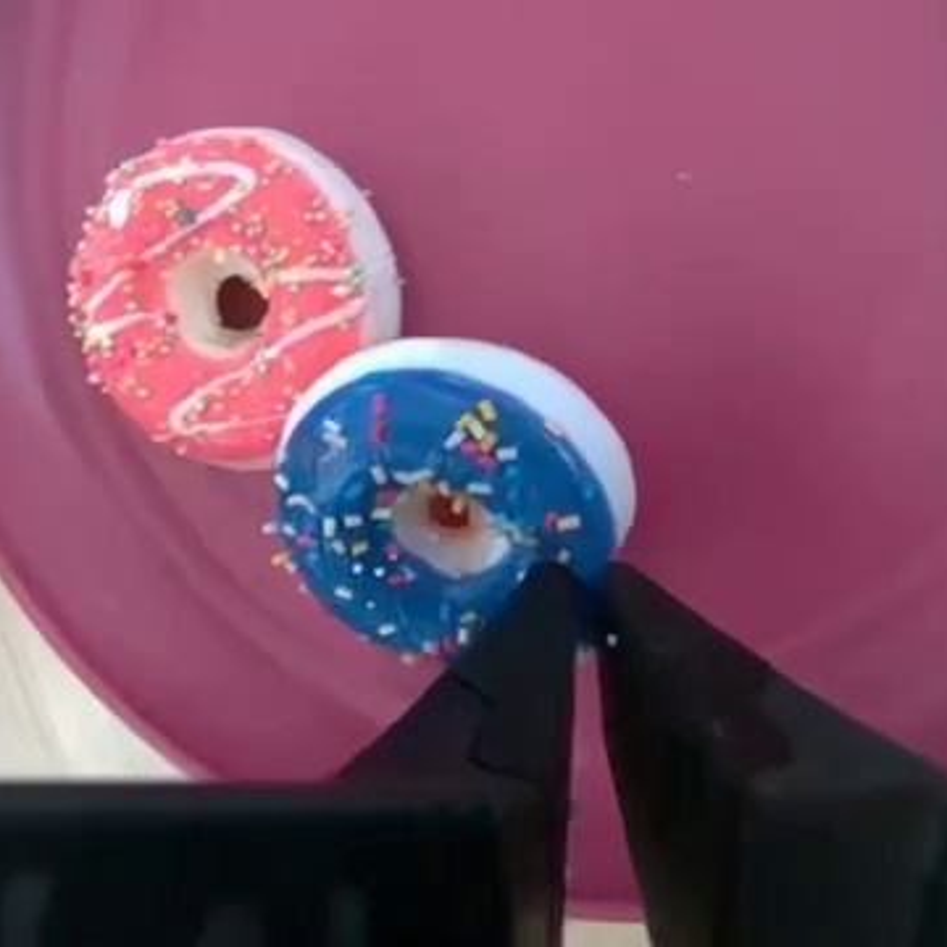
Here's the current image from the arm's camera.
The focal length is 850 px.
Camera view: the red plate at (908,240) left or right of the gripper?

Right.

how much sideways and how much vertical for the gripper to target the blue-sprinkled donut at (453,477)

Left: 0.016 m and up: 0.018 m.

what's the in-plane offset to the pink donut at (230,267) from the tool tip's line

Left: 0.050 m and up: 0.040 m.

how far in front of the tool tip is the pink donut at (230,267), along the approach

0.030 m.

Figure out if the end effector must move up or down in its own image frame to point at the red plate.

Up.

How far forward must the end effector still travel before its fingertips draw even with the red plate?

0.020 m.

